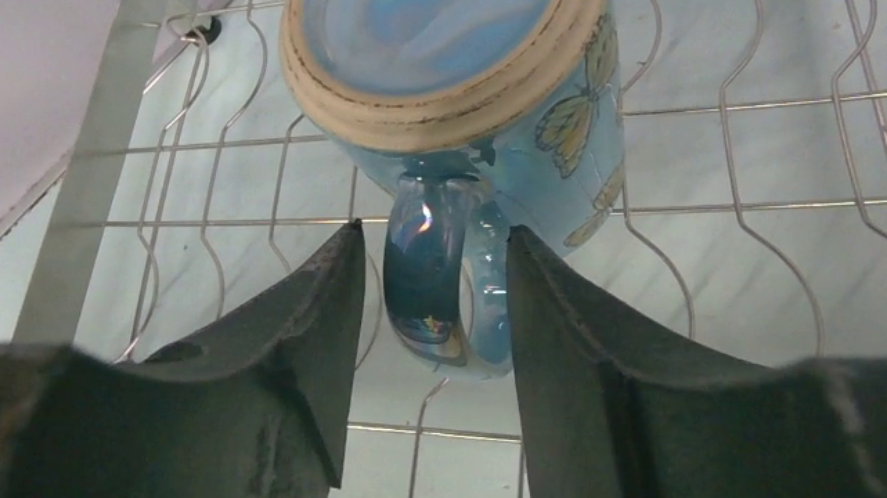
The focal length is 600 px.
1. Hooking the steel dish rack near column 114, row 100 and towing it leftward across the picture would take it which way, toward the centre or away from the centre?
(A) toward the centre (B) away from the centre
(B)
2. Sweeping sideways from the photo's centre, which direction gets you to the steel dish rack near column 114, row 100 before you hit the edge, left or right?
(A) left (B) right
(A)
